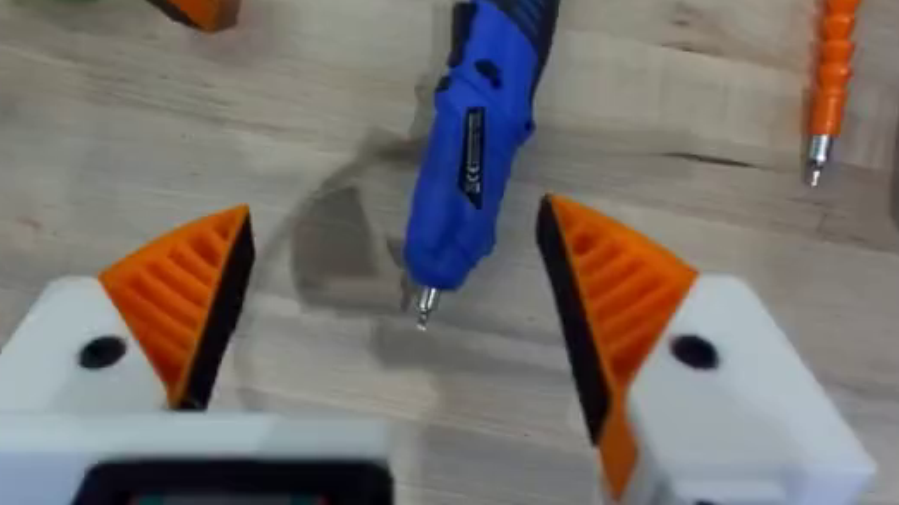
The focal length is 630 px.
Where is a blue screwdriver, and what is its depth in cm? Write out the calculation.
Pixel: (504, 23)
Edge pixels: (436, 110), (532, 130)
Span in pixels = sqrt((532 - 436)^2 + (130 - 110)^2) = 98 px
Physical span: about 5.3 cm
Depth = focal length * physical span / span in pixels = 630 * 5.3 / 98 = 34.1 cm
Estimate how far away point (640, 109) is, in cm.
36.0
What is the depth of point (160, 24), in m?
0.358
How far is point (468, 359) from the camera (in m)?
0.363
